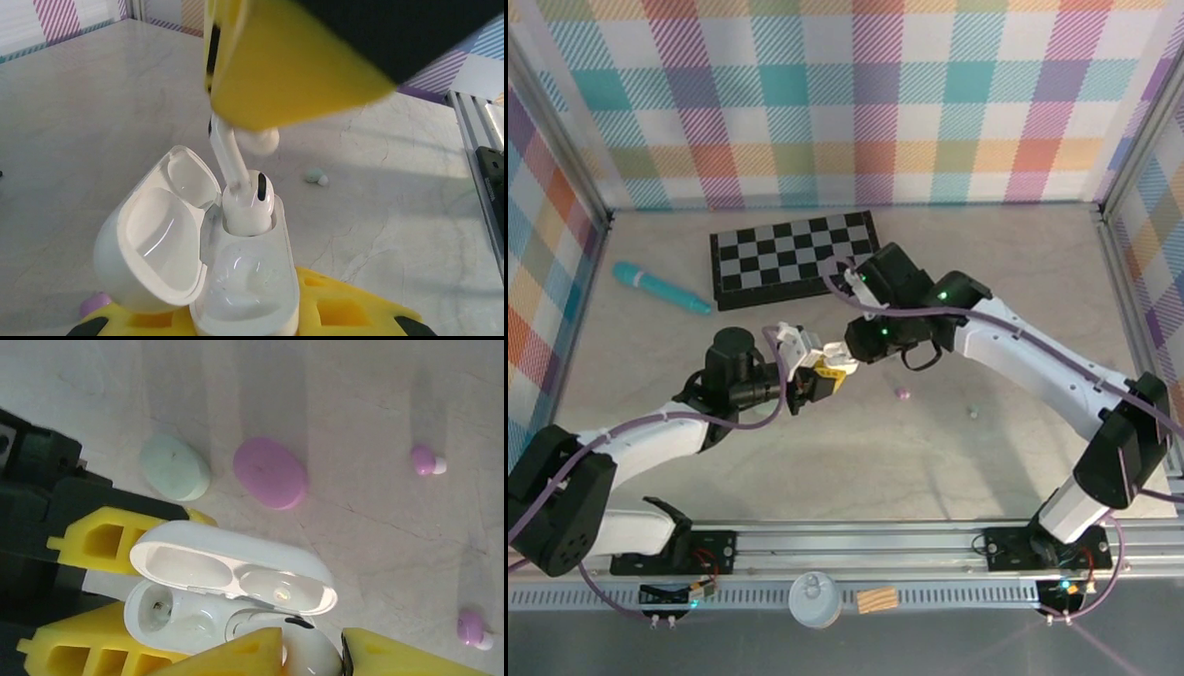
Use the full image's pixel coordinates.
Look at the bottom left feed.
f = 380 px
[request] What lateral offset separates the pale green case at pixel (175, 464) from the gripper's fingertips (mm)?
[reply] left by 103 millimeters
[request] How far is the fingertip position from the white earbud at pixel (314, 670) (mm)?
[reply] ~6 millimeters
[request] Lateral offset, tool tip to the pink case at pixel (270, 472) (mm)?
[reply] left by 28 millimeters
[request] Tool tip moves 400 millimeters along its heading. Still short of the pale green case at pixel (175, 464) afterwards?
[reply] nope
